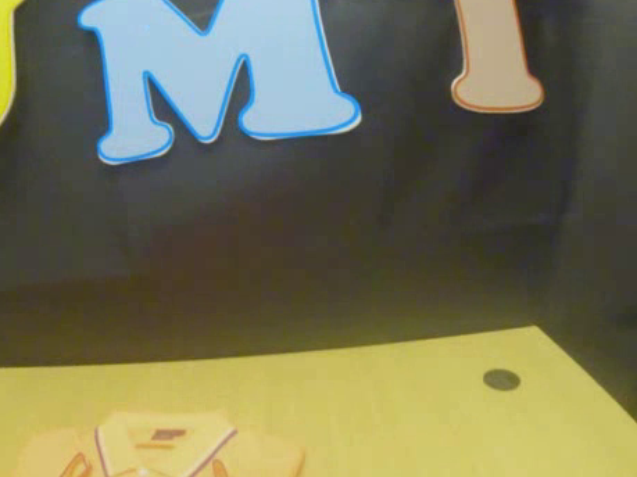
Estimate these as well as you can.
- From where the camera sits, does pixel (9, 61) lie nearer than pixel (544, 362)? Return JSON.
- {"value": true}
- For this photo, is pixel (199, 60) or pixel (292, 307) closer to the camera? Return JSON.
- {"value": "pixel (199, 60)"}
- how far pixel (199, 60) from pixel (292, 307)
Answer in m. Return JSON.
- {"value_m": 0.415}
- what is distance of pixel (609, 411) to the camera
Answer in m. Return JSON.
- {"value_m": 0.462}
